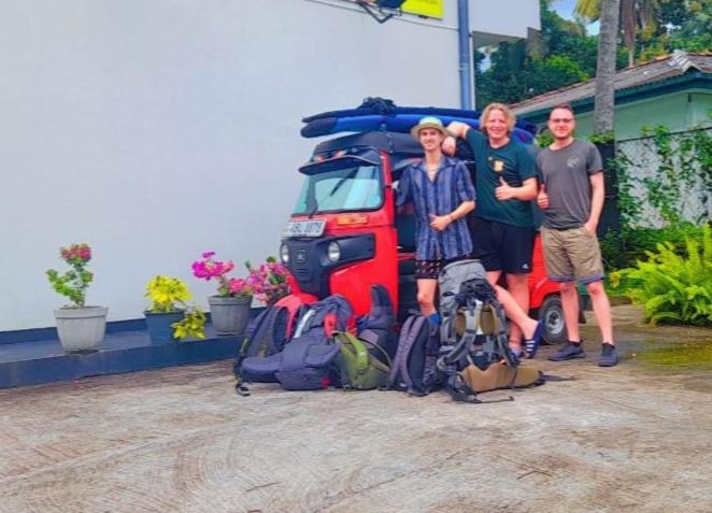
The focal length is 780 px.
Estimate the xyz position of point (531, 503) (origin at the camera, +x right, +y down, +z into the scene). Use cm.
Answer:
(71, 100, 314)

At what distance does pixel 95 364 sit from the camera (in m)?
6.62

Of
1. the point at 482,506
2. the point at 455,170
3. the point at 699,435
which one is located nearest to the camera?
the point at 482,506

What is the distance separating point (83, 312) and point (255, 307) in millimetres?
2583

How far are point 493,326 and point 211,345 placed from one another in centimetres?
313

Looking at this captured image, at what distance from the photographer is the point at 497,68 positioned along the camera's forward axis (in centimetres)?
2516

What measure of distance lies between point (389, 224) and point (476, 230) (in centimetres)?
68

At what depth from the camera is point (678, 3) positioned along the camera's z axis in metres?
29.4

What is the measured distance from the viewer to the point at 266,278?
7559 mm

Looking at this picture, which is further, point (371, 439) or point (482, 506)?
point (371, 439)

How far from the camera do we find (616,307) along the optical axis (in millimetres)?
10031

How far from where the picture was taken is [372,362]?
17.8 feet

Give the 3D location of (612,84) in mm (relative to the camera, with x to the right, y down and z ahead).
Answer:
(4406, -2956, 13328)

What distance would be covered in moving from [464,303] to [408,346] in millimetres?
484

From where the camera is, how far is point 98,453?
4.20m

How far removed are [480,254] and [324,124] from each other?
1779 mm

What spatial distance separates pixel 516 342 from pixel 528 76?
20583 millimetres

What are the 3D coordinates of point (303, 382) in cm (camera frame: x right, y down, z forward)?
(-37, 89, 546)

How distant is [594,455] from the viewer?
3.71 metres

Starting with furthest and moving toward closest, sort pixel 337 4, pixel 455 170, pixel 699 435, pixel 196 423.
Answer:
1. pixel 337 4
2. pixel 455 170
3. pixel 196 423
4. pixel 699 435

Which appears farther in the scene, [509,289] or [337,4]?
[337,4]

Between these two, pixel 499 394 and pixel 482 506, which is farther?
pixel 499 394

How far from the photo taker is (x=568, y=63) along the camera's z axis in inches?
1004
